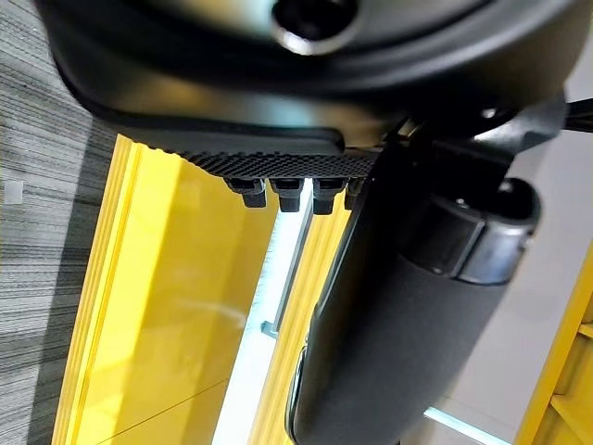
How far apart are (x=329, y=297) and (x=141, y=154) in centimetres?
50.2

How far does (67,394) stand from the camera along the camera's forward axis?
451mm

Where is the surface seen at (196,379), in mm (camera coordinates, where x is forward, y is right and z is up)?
(708, -289, -371)

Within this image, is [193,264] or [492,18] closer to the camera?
[492,18]

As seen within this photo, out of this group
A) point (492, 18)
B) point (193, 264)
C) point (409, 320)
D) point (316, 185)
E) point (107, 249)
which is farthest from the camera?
point (193, 264)

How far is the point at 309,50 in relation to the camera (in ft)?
0.14

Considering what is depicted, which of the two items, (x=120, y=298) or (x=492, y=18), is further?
(x=120, y=298)

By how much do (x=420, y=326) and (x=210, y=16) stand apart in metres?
0.07

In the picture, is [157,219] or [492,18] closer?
[492,18]

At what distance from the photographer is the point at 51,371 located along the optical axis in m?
0.56

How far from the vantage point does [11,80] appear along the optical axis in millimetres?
425

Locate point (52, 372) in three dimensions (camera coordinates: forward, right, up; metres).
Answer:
(0.564, -0.531, -0.285)

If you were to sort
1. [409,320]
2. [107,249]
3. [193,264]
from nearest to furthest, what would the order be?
[409,320]
[107,249]
[193,264]

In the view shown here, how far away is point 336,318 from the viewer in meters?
0.07

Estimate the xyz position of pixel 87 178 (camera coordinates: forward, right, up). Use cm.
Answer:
(55.7, -44.7, 11.0)

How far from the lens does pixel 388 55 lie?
43 mm

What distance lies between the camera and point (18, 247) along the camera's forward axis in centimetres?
48.6

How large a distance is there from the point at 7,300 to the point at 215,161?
2.178ft

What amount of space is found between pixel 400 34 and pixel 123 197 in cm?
52.2

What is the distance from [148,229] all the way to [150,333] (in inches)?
8.45

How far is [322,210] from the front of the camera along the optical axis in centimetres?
18.5

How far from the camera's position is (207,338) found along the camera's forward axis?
71.0cm

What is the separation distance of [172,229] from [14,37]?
37.4cm
